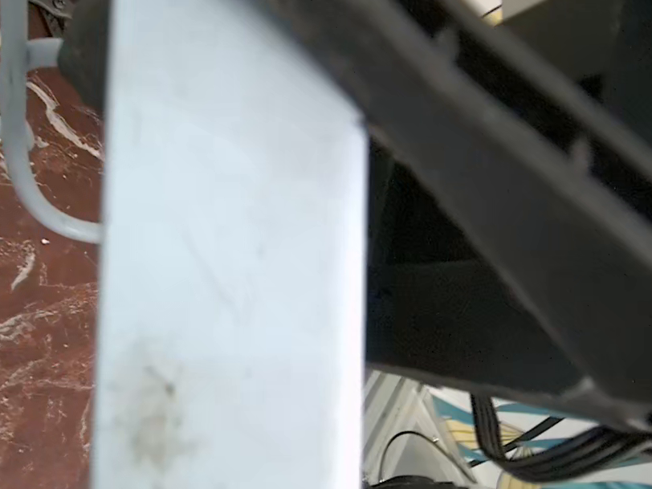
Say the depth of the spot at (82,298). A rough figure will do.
Roughly 38 centimeters.
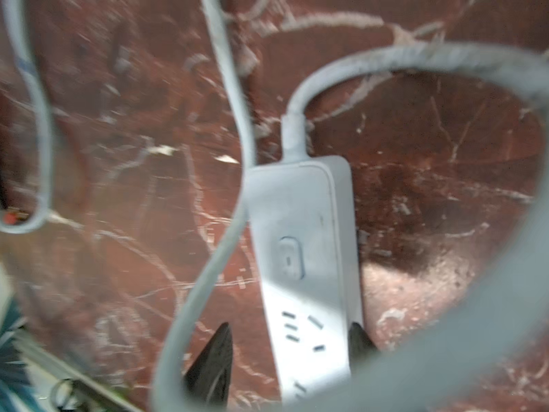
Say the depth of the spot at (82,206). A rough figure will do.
Roughly 23 centimeters.
